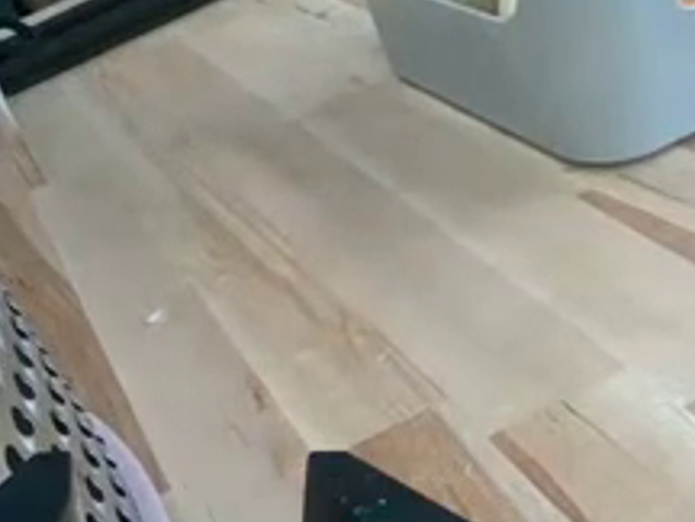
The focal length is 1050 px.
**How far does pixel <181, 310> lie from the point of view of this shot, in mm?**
It's about 410 millimetres away.

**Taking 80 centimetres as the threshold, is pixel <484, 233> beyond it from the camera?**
No.

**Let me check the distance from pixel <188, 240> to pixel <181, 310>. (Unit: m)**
The distance is about 0.056 metres.

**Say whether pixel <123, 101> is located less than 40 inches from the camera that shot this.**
Yes.

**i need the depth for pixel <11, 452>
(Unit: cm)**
That's 20.7 centimetres.

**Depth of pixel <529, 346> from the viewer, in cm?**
34.5 centimetres or so.

